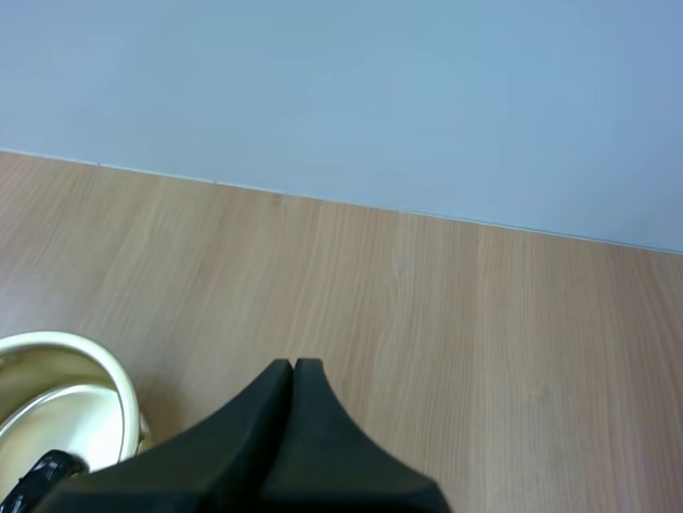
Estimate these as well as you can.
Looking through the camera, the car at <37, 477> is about 288 mm away.
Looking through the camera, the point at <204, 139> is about 403 mm away.
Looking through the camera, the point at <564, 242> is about 421 mm away.
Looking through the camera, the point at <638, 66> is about 263 mm away.
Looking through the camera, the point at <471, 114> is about 319 mm away.
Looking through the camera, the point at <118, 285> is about 400 mm away.
